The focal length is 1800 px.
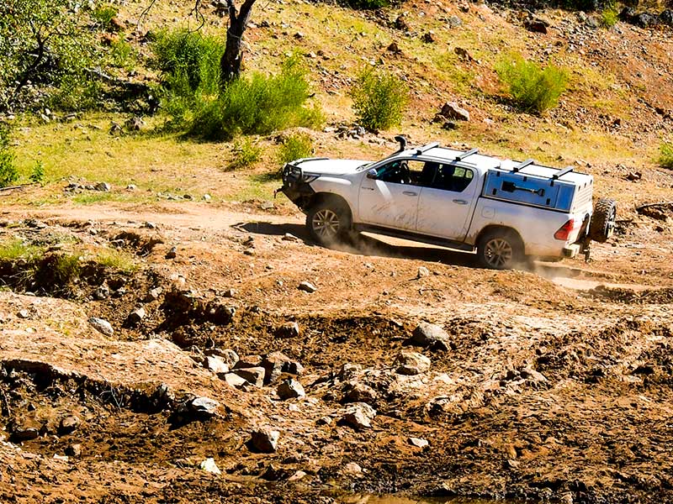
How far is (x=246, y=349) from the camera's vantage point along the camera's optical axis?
20.2 m

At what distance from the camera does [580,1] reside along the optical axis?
6635cm

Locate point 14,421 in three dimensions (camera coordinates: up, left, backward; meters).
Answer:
(-1.48, 2.81, -15.70)

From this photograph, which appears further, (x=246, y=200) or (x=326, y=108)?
(x=326, y=108)

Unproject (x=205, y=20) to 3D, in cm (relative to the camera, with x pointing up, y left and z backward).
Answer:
(663, 374, -5147)

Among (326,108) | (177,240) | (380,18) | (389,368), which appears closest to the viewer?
(389,368)

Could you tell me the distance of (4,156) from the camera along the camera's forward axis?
112ft

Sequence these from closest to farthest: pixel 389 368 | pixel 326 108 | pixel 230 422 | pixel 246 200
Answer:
1. pixel 230 422
2. pixel 389 368
3. pixel 246 200
4. pixel 326 108

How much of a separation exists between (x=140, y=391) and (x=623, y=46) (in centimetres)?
4879

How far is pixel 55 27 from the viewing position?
34.2m

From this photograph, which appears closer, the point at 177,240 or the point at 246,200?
the point at 177,240

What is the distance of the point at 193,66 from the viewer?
44302 millimetres

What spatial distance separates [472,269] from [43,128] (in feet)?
55.7

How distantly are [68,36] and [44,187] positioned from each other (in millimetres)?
3345

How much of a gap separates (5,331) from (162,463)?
4.26 metres

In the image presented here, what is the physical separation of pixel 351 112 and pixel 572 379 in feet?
90.1

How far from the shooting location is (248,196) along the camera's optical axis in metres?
33.0

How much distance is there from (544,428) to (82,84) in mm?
26083

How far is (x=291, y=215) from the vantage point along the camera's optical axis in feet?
102

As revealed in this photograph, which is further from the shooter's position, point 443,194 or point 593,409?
point 443,194

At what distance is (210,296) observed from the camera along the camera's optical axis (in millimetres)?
22075

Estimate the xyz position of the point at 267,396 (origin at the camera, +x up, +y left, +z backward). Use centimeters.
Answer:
(-142, 68, -1768)

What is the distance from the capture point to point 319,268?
24.2 meters
